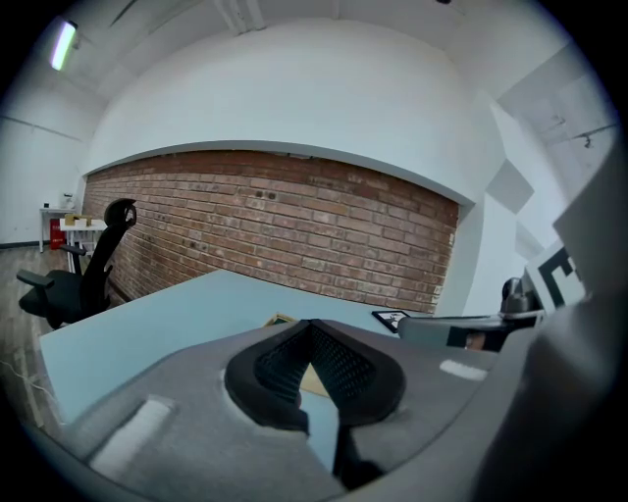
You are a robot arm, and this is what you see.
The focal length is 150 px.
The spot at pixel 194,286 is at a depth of 49.3 centimetres.
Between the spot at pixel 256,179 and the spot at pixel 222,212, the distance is 26.5 centimetres.
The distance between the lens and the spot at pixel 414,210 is 69.4 centimetres.
